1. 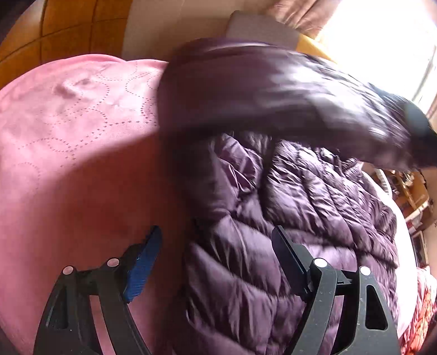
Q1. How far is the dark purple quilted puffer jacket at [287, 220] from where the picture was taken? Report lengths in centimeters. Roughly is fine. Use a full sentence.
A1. The distance from the camera to the dark purple quilted puffer jacket at [287, 220] is 18 centimetres.

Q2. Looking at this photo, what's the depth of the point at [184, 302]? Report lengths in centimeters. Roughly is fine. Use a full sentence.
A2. The depth of the point at [184, 302] is 11 centimetres.

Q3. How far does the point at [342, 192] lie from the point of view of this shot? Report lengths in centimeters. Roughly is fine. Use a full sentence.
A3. The distance from the camera to the point at [342, 192] is 25 centimetres.

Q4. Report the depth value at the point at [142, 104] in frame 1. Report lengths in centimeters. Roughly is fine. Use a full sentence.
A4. The camera is separated from the point at [142, 104] in frame 1 by 26 centimetres.

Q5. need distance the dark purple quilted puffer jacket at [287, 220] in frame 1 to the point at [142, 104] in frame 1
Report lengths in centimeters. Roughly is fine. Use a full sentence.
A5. The point at [142, 104] in frame 1 lies at a distance from the dark purple quilted puffer jacket at [287, 220] in frame 1 of about 28 centimetres.

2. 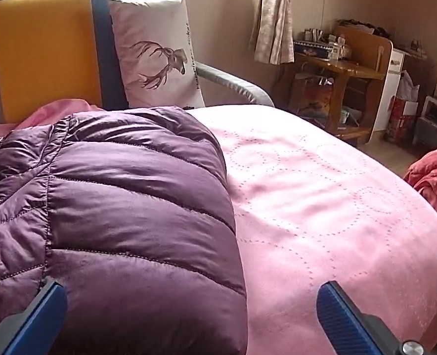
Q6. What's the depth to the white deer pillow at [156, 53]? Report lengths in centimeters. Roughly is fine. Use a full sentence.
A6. The camera is separated from the white deer pillow at [156, 53] by 112 centimetres.

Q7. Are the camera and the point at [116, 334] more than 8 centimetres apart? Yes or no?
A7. yes

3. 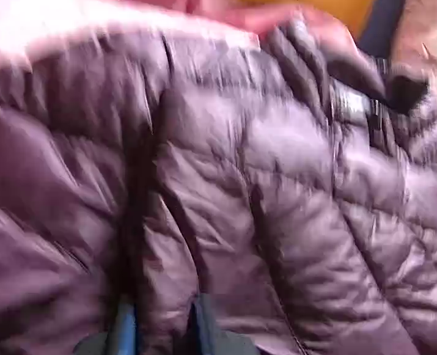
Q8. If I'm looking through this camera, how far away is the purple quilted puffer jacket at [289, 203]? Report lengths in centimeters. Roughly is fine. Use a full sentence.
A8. The z-distance from the camera to the purple quilted puffer jacket at [289, 203] is 18 centimetres.

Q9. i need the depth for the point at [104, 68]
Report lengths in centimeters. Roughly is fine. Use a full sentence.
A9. The distance from the camera to the point at [104, 68] is 19 centimetres.

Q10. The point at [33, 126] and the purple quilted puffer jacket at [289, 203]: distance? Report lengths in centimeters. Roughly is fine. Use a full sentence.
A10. As the crow flies, the point at [33, 126] to the purple quilted puffer jacket at [289, 203] is 12 centimetres.

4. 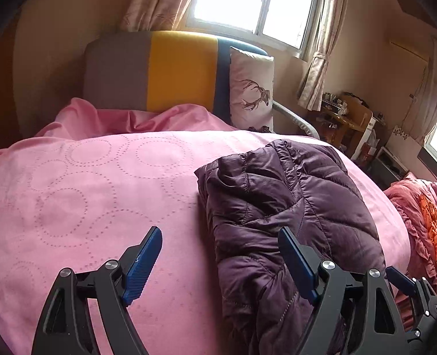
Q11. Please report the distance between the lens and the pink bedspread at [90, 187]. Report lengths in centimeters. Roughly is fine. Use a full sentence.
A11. In this image, the depth of the pink bedspread at [90, 187] is roughly 26 centimetres.

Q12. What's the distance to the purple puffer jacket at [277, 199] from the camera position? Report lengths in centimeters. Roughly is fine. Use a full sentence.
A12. By my estimate, the purple puffer jacket at [277, 199] is 17 centimetres from the camera.

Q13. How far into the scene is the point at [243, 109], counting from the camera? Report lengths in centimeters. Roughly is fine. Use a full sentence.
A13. From the viewpoint of this photo, the point at [243, 109] is 103 centimetres away.

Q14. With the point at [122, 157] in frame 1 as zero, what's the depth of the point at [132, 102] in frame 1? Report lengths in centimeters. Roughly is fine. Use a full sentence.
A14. The distance from the camera to the point at [132, 102] in frame 1 minus the distance to the point at [122, 157] in frame 1 comes out to 7 centimetres.

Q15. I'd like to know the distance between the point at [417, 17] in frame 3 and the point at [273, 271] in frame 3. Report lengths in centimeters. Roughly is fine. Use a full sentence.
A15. distance from the point at [417, 17] in frame 3 to the point at [273, 271] in frame 3 is roughly 104 centimetres

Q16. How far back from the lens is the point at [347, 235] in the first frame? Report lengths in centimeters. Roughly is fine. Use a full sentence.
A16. The distance from the camera to the point at [347, 235] in the first frame is 19 centimetres.

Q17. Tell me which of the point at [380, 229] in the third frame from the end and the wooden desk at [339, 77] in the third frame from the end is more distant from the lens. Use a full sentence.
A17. Out of the point at [380, 229] in the third frame from the end and the wooden desk at [339, 77] in the third frame from the end, the one further from the camera is the wooden desk at [339, 77] in the third frame from the end.

